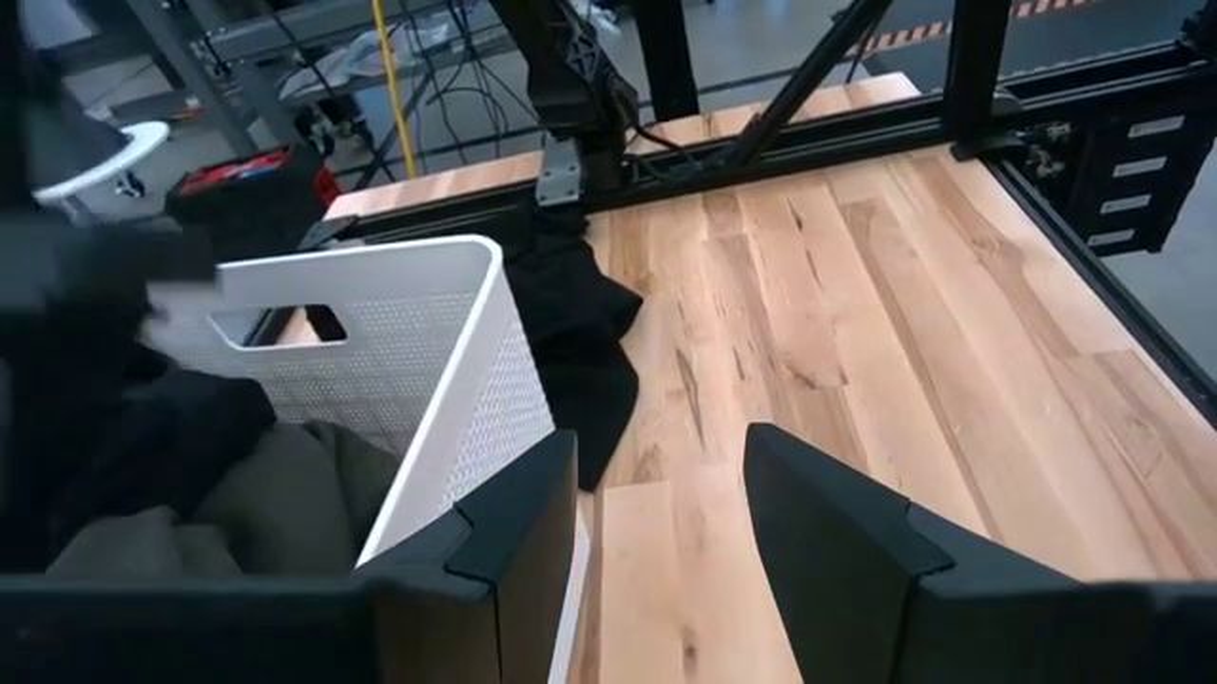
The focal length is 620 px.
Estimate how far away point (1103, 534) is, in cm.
34.3
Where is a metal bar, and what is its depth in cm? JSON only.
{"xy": [982, 31], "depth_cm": 53.8}
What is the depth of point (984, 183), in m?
0.576
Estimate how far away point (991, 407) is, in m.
0.411
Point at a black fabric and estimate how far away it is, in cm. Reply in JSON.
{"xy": [577, 306], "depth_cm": 49.6}
